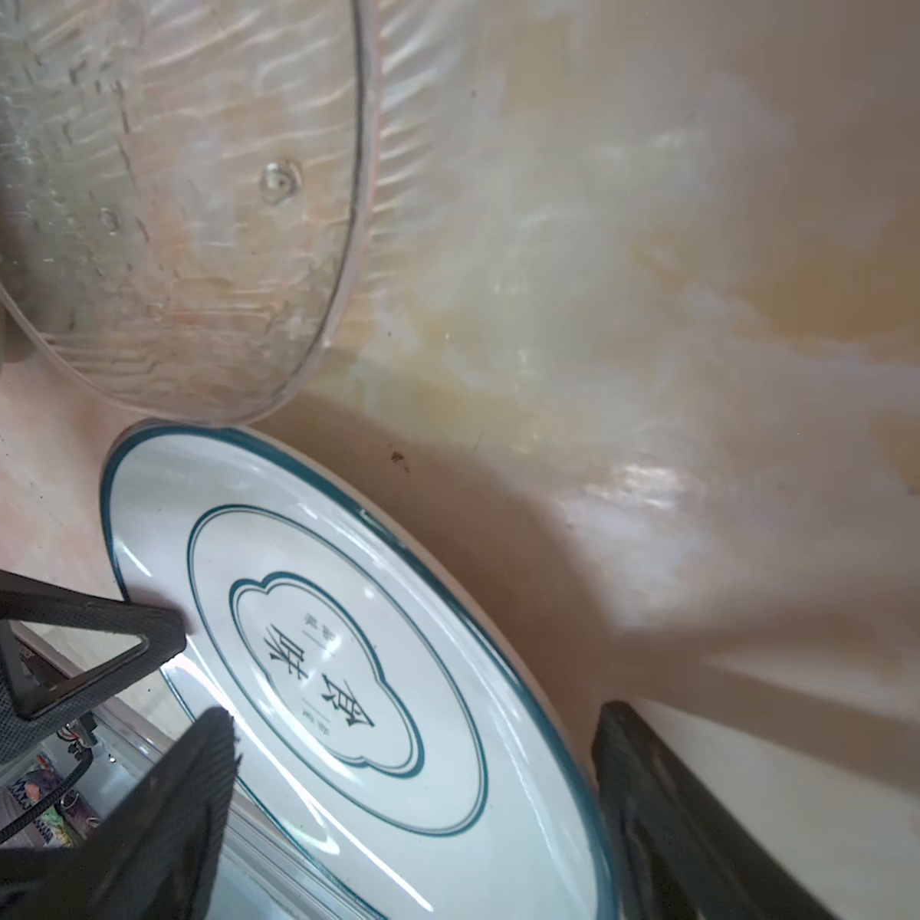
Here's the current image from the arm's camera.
I want to know the distance between the gripper fingertips and the white plate at (407, 764).
A) 6.9 cm
B) 3.6 cm
A
